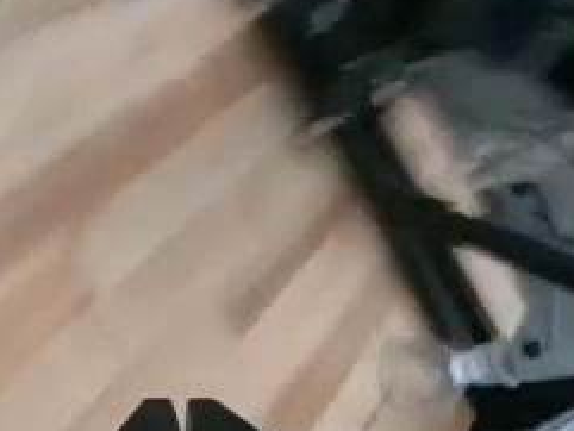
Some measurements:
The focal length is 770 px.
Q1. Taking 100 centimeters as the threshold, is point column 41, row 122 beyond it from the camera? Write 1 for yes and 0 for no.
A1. 0

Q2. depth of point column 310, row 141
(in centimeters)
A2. I'd estimate 75.0 centimeters.

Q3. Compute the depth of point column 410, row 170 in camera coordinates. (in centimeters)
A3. Somewhere near 76.5 centimeters.

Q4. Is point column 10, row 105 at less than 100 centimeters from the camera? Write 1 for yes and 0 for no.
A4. 1

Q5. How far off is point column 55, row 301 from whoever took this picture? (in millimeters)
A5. 460 millimeters from the camera.

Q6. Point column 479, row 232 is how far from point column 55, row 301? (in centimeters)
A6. They're about 42.5 centimeters apart.

